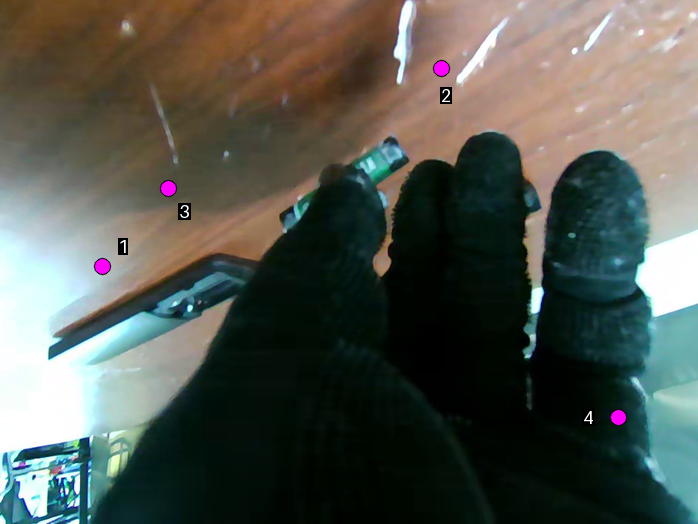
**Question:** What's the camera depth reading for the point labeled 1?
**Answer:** Around 16.8 centimeters

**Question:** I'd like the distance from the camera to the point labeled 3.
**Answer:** Around 13.4 centimeters

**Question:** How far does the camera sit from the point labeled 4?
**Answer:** Around 9.4 centimeters

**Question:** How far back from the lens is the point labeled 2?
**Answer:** Around 11.2 centimeters

